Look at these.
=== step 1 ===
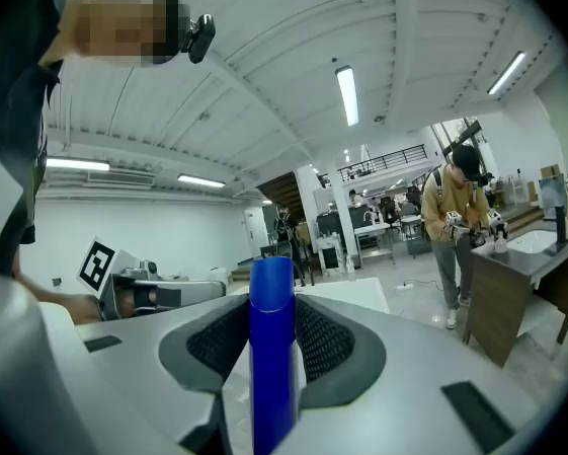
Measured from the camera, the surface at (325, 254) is 3.1 m away.
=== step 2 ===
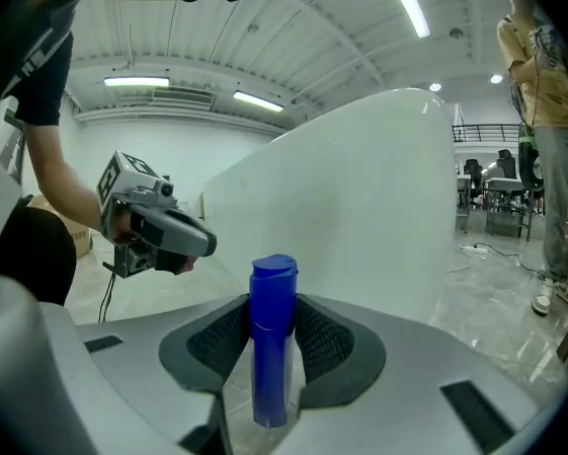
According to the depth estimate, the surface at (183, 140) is 2.9 m from the camera.
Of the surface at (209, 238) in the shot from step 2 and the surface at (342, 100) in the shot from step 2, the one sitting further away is the surface at (342, 100) in the shot from step 2.
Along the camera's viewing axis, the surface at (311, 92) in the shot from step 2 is 2.7 m out.
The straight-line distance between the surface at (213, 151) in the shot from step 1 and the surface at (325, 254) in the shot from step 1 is 3.0 m.
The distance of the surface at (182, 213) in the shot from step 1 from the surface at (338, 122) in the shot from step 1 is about 4.3 m.
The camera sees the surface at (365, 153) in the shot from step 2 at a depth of 0.3 m.
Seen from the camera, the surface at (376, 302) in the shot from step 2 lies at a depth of 0.3 m.
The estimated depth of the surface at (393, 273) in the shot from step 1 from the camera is 2.3 m.
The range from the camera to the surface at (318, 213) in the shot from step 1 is 4.8 m.
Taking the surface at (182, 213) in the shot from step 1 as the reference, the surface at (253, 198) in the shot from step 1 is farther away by 1.5 m.
